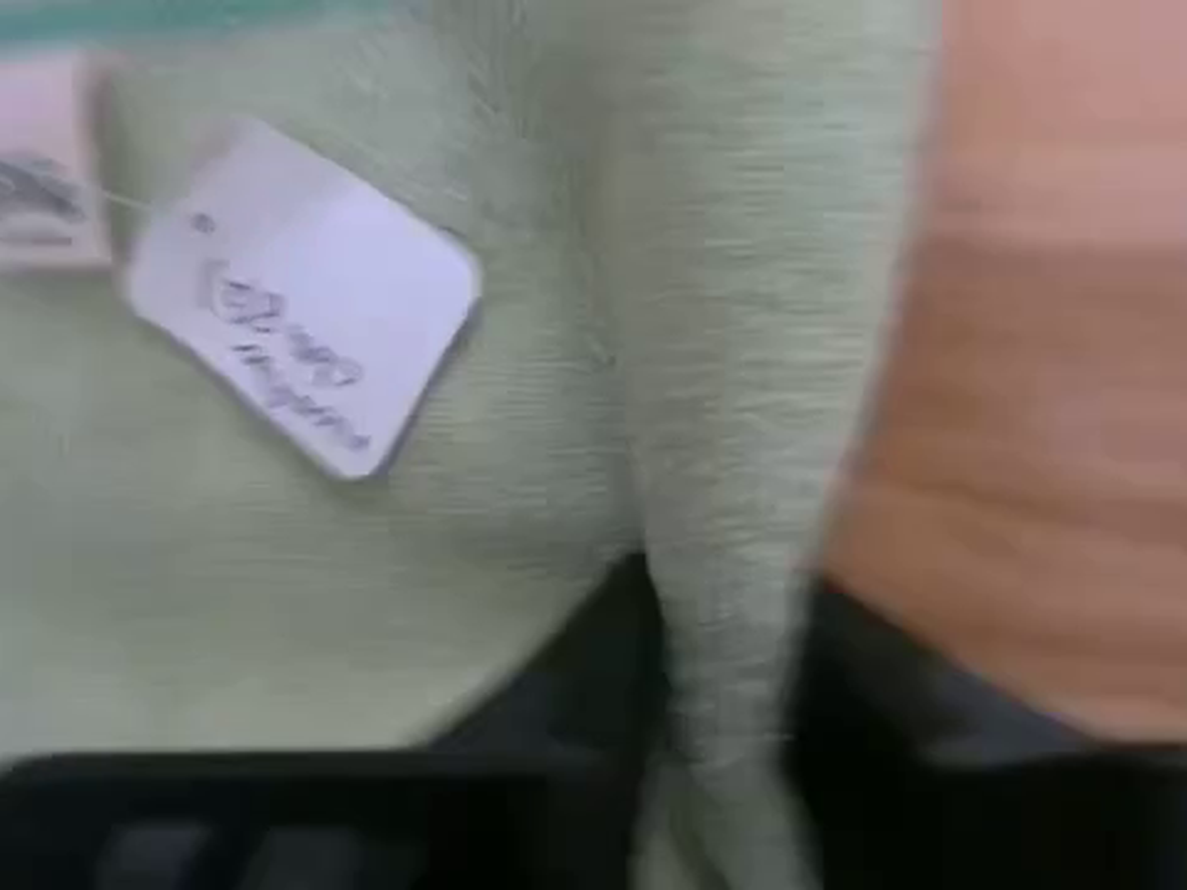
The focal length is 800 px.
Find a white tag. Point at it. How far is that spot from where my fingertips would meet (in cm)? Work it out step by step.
Where the fingertips would meet: pixel (718, 583), depth: about 10.9 cm
White tag: pixel (293, 275), depth: about 13.3 cm
Ahead = object depth - fingertip depth = 13.3 - 10.9 = 2.4 cm
Right of the fingertips: about -6.9 cm
Down from the fingertips: about -4.7 cm
Total distance = sqrt(ahead^2 + right^2 + down^2) = sqrt(2.4^2 + (-6.9)^2 + (-4.7)^2) = 8.7 cm
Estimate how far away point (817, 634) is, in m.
0.079
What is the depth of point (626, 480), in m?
0.120
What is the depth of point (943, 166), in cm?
10.7
